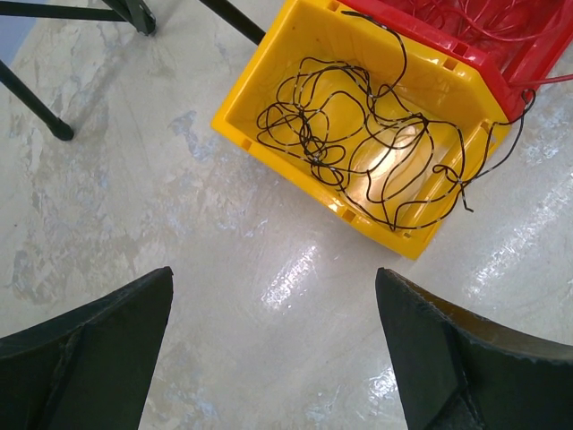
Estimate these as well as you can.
> From where this photo was taken, how far away is the surface at (200, 393)?
Options: 0.337 m | 0.498 m
0.337 m
> The surface at (404, 260) — depth?
Options: 0.493 m | 0.292 m
0.292 m
> Distance of the surface at (249, 219) from the lens?
Options: 0.649 m | 0.168 m | 0.330 m | 0.085 m
0.330 m
> Depth to the surface at (180, 174), please.
Options: 0.352 m | 0.705 m
0.352 m
> How far from the surface at (179, 90) is the surface at (249, 219)?
Options: 0.155 m | 0.287 m
0.155 m
> The surface at (179, 90) farther than the surface at (556, 167) by?
Options: 0.010 m | 0.043 m | 0.091 m | 0.020 m
0.091 m
